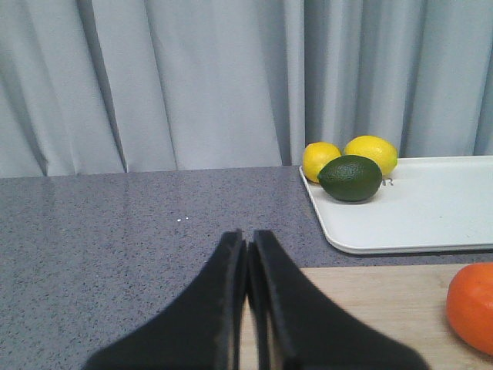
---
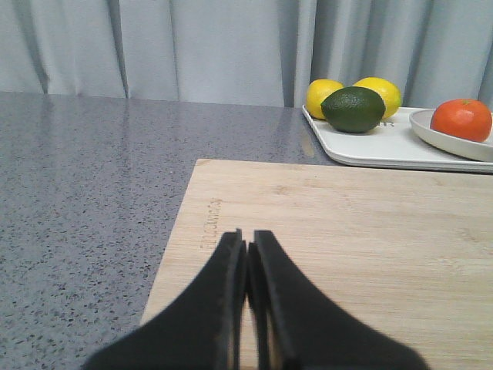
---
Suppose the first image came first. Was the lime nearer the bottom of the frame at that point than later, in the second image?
yes
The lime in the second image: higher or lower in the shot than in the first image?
higher
